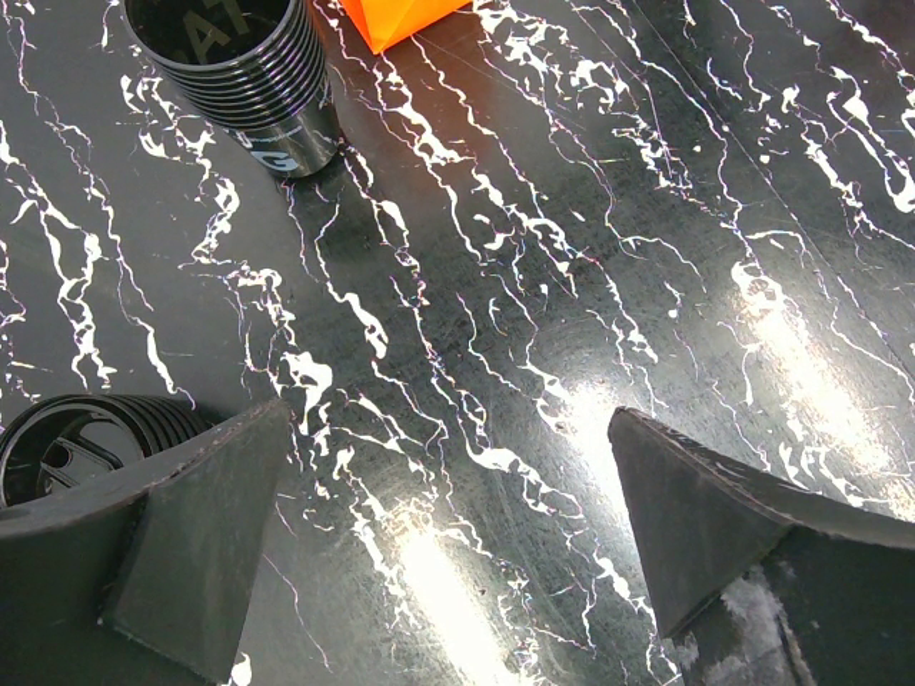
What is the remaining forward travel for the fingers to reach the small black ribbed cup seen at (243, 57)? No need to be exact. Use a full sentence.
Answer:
The approach-axis offset between the TCP and the small black ribbed cup seen at (243, 57) is 8in.
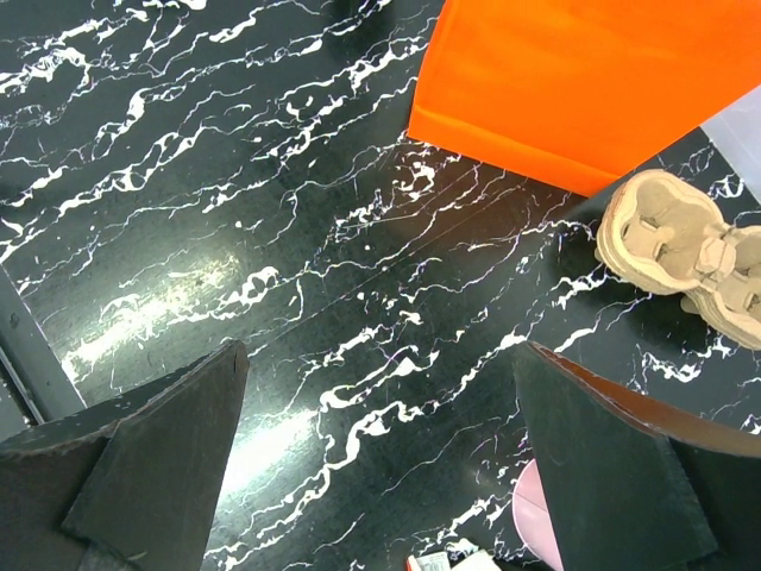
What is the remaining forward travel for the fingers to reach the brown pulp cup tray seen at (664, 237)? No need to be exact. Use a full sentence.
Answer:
The approach-axis offset between the TCP and the brown pulp cup tray seen at (664, 237) is 10in.
